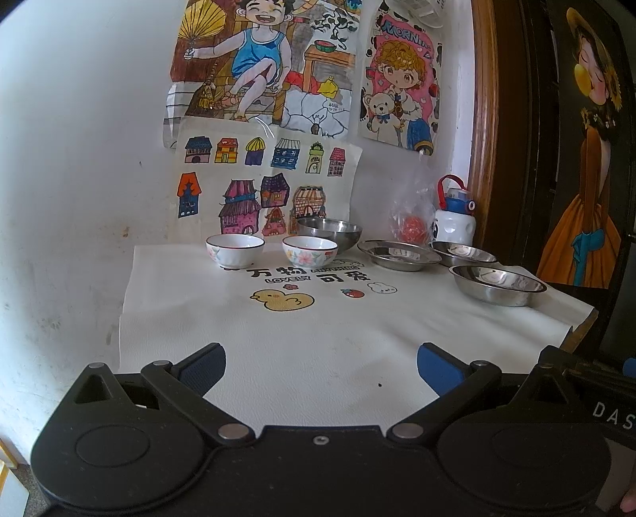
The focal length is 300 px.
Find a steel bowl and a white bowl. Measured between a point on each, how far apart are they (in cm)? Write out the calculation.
Steel bowl: pixel (484, 286), depth ≈ 37.1 cm
White bowl: pixel (230, 250), depth ≈ 39.2 cm
Difference across the image ≈ 35.4 cm
Depth difference = 39.2 - 37.1 = 2.1 cm
Total distance = √(difference across the image² + depth difference²) = √(35.4² + 2.1²) = 35.5 cm
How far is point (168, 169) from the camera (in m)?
0.448
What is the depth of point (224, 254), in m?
0.395
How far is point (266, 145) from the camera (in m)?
0.516
